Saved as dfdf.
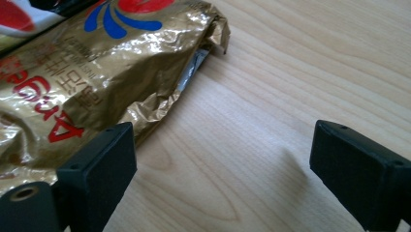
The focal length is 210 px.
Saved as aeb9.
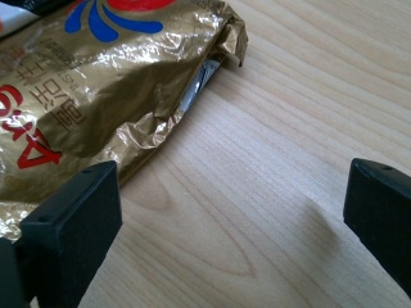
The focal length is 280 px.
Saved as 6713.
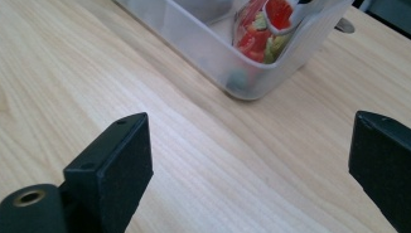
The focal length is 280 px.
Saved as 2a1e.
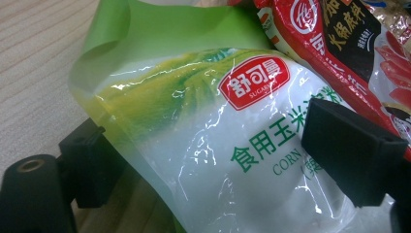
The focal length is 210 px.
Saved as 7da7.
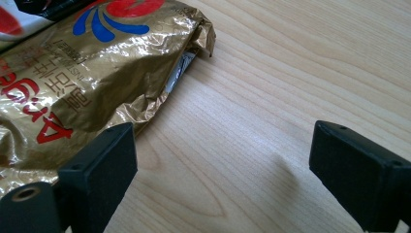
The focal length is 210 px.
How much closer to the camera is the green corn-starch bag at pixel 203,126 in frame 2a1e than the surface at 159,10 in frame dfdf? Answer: 27 millimetres
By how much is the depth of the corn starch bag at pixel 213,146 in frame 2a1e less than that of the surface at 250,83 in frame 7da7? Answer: 50 millimetres
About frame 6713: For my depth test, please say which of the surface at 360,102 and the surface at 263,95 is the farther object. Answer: the surface at 360,102
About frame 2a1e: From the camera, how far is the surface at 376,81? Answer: 165 millimetres
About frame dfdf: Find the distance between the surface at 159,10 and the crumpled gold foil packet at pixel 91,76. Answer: 51 millimetres
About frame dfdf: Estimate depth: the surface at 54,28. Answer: 117 millimetres
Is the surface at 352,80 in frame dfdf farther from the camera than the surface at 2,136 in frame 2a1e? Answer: yes
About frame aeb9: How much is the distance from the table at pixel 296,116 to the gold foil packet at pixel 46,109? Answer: 102 millimetres
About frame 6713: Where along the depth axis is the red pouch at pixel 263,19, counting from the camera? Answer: 210 millimetres
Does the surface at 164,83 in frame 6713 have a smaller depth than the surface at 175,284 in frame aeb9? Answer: no
